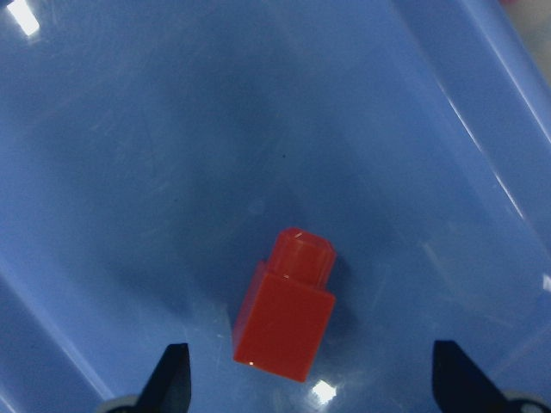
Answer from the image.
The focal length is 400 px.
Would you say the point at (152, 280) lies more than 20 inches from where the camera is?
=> Nope.
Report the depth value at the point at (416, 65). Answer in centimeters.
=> 19.0 centimeters.
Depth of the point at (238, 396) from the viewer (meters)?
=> 0.188 meters.
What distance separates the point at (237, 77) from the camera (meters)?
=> 0.181 meters.
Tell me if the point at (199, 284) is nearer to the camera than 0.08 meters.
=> Nope.
